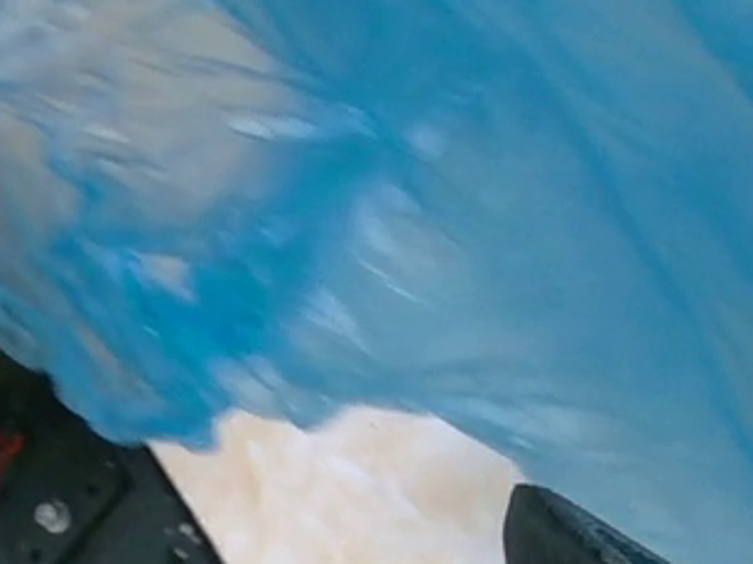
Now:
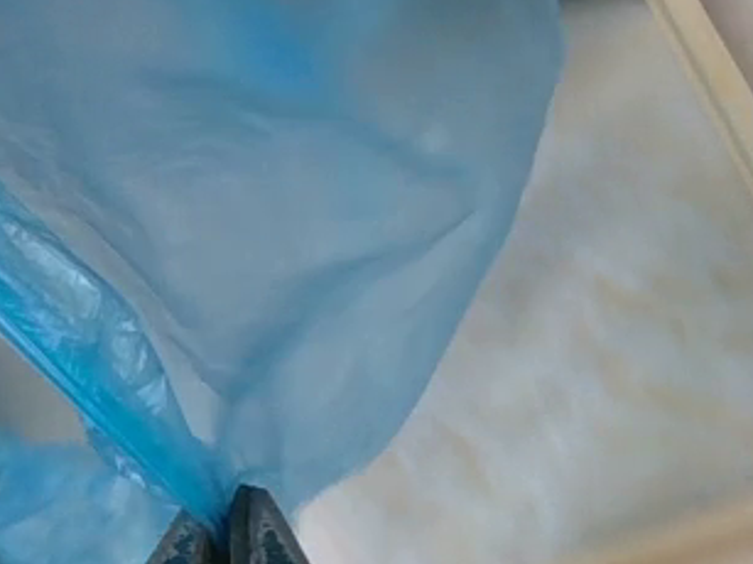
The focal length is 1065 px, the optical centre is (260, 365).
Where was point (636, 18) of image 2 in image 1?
out of view
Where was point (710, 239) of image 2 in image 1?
out of view
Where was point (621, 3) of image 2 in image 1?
out of view
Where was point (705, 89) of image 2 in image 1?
out of view
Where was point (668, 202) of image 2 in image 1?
out of view
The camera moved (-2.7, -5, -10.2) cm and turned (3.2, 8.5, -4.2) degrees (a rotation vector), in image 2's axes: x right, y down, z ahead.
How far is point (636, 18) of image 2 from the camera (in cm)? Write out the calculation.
Same point in image 1: out of view, so can't triangulate
Depth by eye ~ 50.0 cm
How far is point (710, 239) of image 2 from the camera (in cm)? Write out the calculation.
Same point in image 1: out of view, so can't triangulate
Depth by eye ~ 44.4 cm
